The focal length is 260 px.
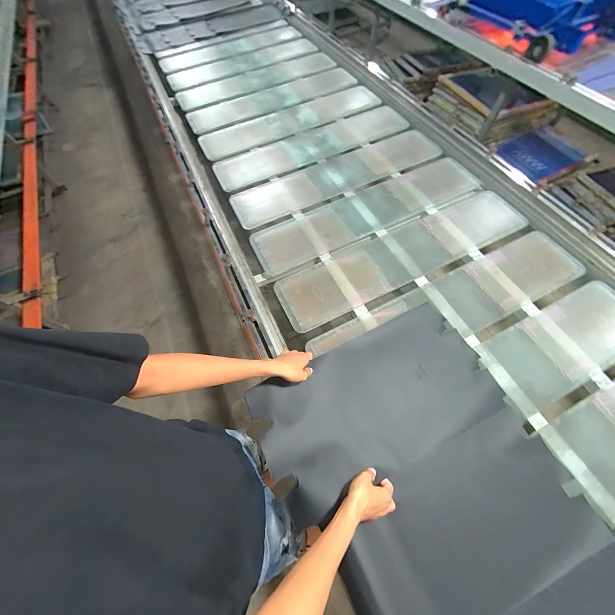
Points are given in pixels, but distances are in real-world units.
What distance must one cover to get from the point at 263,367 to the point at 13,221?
100.80 inches

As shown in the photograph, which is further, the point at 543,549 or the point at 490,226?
the point at 490,226

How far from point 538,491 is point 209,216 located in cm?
114.4

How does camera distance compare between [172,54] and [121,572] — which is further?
[172,54]

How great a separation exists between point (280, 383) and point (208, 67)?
187.1 cm

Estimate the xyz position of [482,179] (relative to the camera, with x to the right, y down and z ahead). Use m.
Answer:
(0.705, -0.515, 1.061)

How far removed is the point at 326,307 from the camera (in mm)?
785

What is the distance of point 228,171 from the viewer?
3.471 ft

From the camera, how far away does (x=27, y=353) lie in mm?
254

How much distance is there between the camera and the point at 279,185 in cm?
103.1

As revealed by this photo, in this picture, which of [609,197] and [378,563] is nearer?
[378,563]

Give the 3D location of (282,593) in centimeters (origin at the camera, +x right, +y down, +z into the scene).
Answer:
(-3.2, 37.2, 34.3)

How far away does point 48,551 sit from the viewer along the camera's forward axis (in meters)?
0.194

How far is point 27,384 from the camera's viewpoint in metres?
0.237

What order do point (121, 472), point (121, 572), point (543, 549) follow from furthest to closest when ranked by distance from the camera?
1. point (543, 549)
2. point (121, 472)
3. point (121, 572)

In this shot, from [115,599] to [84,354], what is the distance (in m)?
0.229

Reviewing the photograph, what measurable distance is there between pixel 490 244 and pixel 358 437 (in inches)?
30.26

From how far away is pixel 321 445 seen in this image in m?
0.607

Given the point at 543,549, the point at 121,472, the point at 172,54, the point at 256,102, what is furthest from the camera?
the point at 172,54

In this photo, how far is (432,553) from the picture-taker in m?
0.525

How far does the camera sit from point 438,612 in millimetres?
469

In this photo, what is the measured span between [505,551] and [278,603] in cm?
47.2

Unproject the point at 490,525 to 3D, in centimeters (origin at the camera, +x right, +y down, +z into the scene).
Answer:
(37.6, 44.8, 54.3)
